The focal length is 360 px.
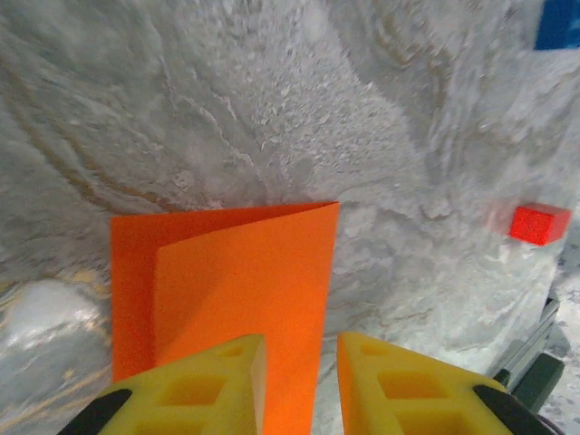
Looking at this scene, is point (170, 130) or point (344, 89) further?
point (344, 89)

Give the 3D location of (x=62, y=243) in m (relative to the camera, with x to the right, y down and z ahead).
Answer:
(-0.065, 0.007, 0.098)

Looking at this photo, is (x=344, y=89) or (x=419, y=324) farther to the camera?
(x=419, y=324)

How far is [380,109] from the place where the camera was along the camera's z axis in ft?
0.542

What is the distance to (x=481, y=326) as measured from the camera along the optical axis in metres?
0.365

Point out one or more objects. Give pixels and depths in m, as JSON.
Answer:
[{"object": "sheet", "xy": [236, 272], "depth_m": 0.137}, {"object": "red cube", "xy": [539, 223], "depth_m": 0.310}]

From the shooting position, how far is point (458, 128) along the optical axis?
0.215m

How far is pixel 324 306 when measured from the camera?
182 mm

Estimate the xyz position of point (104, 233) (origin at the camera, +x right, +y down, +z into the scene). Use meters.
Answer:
(-0.056, 0.005, 0.104)

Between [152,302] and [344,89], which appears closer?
[152,302]

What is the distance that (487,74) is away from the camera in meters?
0.219

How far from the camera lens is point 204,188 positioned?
0.121 meters

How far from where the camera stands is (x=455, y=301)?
0.297 meters

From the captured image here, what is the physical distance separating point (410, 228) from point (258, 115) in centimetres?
12.8

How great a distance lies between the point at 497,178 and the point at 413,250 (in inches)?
4.36

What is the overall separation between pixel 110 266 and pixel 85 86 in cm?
5.2

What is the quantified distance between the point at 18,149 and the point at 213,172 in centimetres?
5.3

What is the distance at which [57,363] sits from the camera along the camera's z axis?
10.7cm
